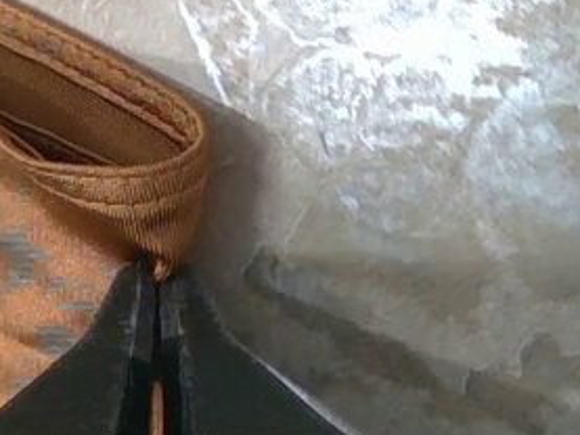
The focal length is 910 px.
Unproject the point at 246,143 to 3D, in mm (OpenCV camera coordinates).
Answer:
(-7, -11, 140)

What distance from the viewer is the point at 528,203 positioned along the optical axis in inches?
4.75

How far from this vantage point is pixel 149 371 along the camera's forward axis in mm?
102

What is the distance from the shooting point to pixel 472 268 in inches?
4.98

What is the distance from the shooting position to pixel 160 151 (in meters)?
0.15

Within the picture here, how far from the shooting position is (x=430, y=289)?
130mm

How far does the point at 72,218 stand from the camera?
0.16 m

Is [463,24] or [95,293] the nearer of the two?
[463,24]

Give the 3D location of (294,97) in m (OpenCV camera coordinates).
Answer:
(0.000, -0.018, 0.134)

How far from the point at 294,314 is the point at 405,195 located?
27 mm

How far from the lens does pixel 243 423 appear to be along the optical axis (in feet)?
0.27

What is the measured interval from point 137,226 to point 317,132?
1.34 inches

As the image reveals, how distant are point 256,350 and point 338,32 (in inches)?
2.08

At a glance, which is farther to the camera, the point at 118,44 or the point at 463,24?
the point at 118,44

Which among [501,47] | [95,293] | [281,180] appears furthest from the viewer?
[95,293]

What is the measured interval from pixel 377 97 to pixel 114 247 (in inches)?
2.15

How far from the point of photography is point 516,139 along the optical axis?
0.12 m

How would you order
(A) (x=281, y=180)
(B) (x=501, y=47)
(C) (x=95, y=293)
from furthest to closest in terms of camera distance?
(C) (x=95, y=293), (A) (x=281, y=180), (B) (x=501, y=47)

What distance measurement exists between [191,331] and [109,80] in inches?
2.16

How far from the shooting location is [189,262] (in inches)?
5.94

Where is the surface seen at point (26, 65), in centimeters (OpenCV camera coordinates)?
(-4.7, -2.7, 15.6)

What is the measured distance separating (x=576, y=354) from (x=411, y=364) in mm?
23
